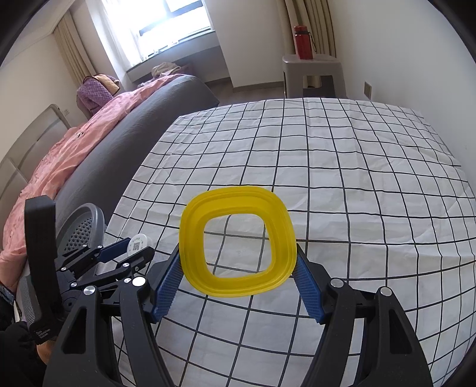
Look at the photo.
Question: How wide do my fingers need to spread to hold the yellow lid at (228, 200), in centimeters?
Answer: 7.1 centimeters

